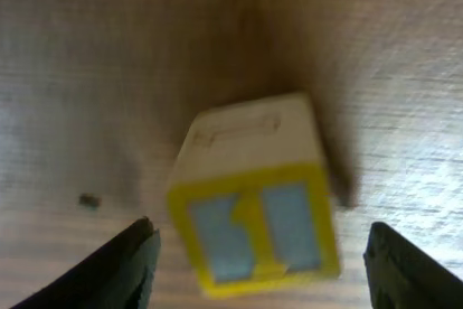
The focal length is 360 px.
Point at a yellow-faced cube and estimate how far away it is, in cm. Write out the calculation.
Location: (248, 192)
Edge pixels: (171, 213), (327, 182)
Span in pixels = √((327 - 171)² + (213 - 182)²) = 159 px
Physical span ≈ 3.0 cm
Distance = focal length · physical span / span in pixels = 360 · 3.0 / 159 = 6.8 cm
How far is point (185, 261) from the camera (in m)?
0.114
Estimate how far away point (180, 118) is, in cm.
9.4
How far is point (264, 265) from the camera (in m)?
0.074
